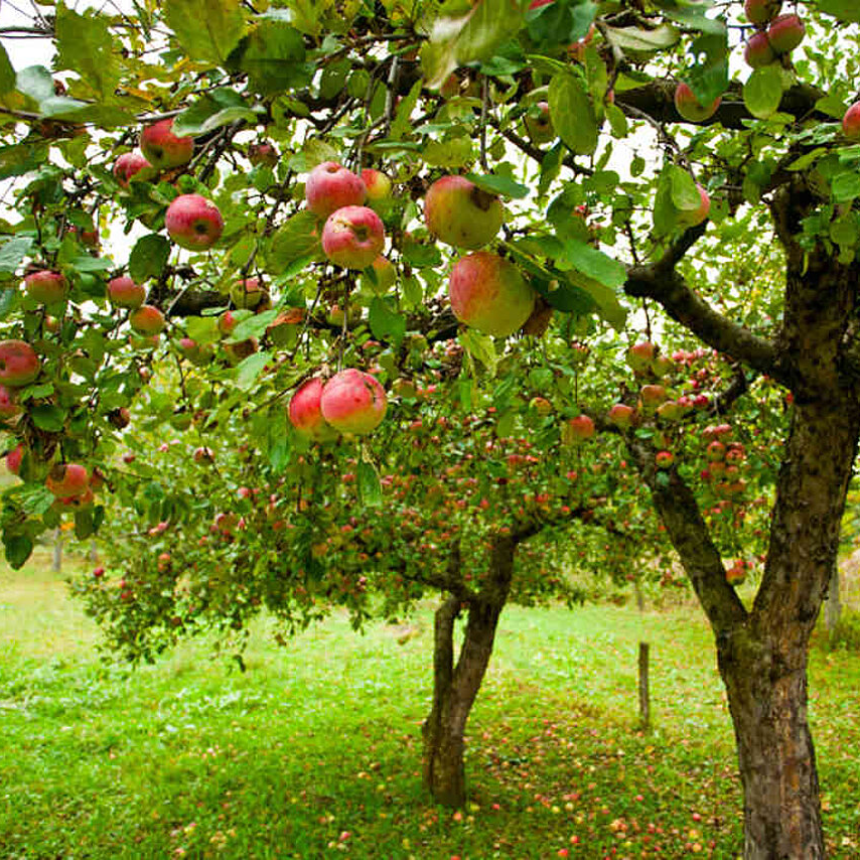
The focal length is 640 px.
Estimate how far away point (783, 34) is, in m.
1.617
